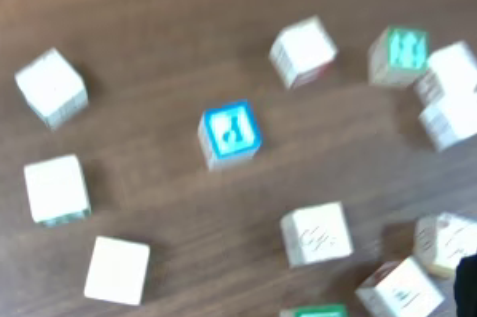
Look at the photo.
**Determine whether the bee-and-Y cube at (x=315, y=231) is wider than 1.1 inches. True or false?**
True

